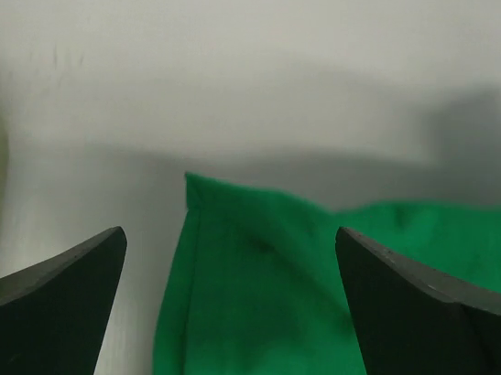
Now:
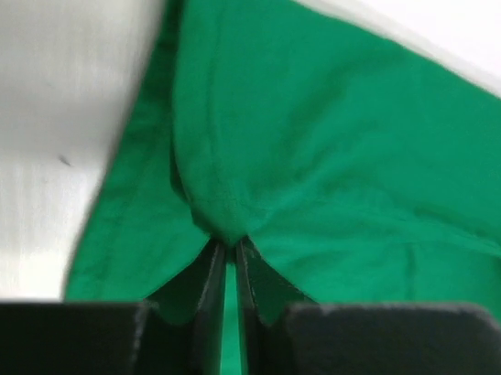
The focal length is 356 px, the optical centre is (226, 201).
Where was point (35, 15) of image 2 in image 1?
[55, 231]
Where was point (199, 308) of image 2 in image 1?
on the gripper
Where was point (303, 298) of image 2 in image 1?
on the gripper
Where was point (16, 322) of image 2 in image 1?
on the gripper
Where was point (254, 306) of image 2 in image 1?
on the gripper
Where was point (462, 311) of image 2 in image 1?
on the gripper
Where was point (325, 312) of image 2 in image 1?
on the gripper
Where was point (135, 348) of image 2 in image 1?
on the gripper
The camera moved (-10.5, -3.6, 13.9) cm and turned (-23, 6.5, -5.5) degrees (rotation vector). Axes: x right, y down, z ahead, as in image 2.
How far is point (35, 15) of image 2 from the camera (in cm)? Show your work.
Same point in image 1: (55, 231)
Lens distortion: too large to triangulate
Depth ≈ 13.4 cm
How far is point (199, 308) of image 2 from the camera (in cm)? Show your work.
Same point in image 1: it moves with the camera, so can't triangulate
Depth ≈ 6.9 cm
